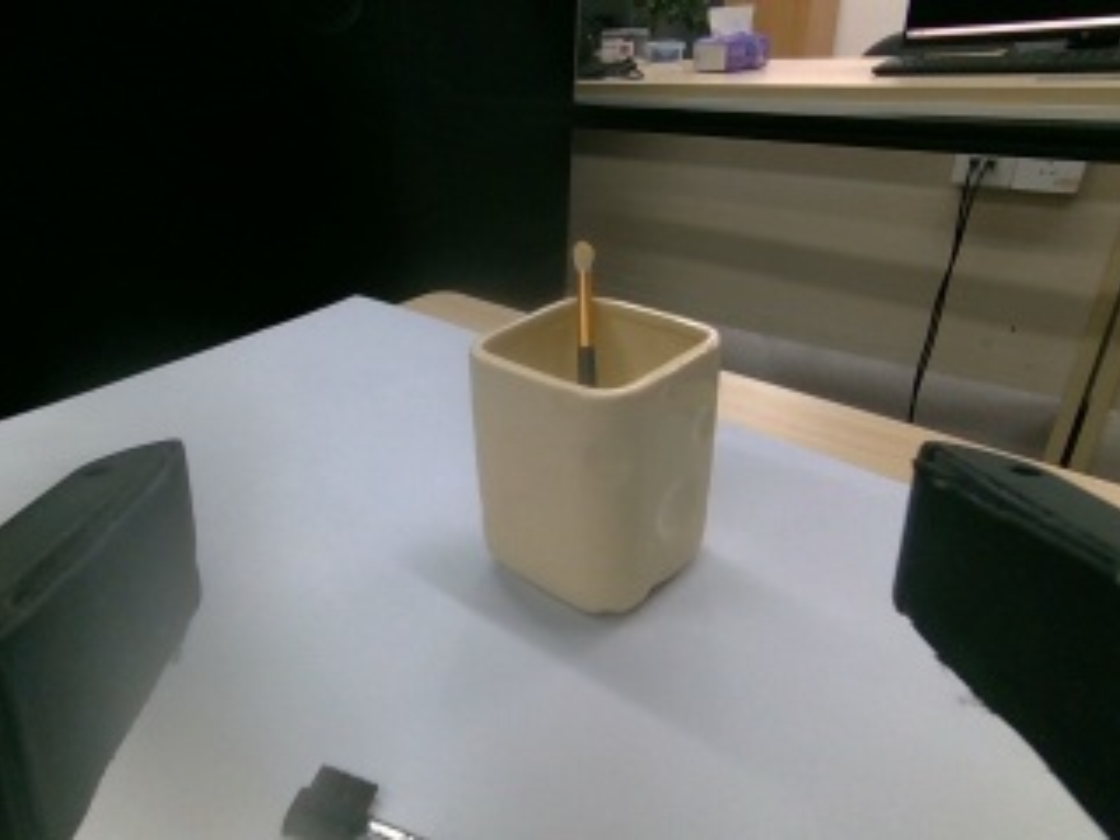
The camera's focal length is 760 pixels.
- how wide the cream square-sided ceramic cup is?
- 9.8 cm
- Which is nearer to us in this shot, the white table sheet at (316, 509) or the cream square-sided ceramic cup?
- the cream square-sided ceramic cup
